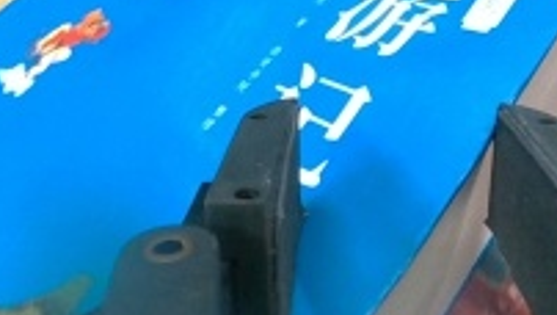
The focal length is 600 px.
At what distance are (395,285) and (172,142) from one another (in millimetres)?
57

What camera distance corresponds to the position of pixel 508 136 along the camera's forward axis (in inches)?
3.27

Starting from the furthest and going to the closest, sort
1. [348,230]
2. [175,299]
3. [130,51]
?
[130,51], [348,230], [175,299]

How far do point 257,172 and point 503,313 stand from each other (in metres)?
0.072

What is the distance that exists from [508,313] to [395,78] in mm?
53

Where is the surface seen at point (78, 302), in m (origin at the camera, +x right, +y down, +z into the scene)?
(-0.032, 0.023, 0.103)

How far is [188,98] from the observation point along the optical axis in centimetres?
13.0

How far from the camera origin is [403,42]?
4.34 inches

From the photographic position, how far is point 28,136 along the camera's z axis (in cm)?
14.2

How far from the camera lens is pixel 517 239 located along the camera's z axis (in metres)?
0.082

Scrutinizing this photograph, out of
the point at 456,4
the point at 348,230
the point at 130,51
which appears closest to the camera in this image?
the point at 348,230

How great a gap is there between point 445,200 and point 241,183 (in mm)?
33

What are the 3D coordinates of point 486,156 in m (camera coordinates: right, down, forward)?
(0.032, 0.000, 0.091)

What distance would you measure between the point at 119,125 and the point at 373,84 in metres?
0.057

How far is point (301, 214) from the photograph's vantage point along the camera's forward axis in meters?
0.092

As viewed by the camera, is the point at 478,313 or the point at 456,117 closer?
the point at 456,117

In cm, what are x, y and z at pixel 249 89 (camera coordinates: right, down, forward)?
(-0.6, -1.4, 12.2)

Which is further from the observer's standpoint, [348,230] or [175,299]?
[348,230]

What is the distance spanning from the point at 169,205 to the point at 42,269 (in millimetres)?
24

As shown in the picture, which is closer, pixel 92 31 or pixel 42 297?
pixel 42 297

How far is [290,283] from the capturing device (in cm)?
7.9

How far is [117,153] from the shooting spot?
12.5 cm

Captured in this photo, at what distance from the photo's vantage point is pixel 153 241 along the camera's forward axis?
2.56 inches
